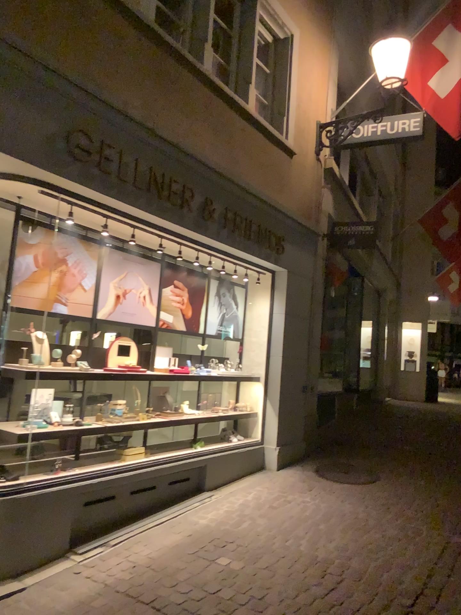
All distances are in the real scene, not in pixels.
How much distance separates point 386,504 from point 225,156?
3547mm

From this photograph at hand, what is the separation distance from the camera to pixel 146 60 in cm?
391

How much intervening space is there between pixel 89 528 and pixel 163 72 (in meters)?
3.53

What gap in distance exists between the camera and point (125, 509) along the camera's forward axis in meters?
3.99

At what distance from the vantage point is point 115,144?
11.9ft

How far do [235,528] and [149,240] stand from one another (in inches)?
96.6

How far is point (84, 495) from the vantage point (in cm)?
364

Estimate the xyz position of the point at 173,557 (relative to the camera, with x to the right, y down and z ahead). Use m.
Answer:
(-0.38, 1.71, 3.42)

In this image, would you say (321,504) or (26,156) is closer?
(26,156)

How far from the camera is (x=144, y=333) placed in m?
4.75

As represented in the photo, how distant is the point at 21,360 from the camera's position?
11.9 ft

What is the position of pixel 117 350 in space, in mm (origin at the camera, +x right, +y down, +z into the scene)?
(-983, 438, 4488)

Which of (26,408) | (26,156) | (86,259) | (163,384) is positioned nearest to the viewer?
(26,156)

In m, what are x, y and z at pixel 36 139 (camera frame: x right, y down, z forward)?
(-1.17, -0.97, 3.08)

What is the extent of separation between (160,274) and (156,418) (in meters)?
1.35

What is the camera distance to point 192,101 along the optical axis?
444 cm

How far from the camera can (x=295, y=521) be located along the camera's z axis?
4105 mm

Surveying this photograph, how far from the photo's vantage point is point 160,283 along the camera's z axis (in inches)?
193

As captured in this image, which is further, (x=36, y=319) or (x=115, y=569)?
(x=36, y=319)

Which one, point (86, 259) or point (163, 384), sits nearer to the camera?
point (86, 259)

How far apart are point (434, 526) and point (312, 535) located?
1132 mm

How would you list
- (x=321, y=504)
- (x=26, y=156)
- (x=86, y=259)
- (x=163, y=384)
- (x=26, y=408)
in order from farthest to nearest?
(x=163, y=384) → (x=321, y=504) → (x=86, y=259) → (x=26, y=408) → (x=26, y=156)

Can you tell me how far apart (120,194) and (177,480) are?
2535 mm
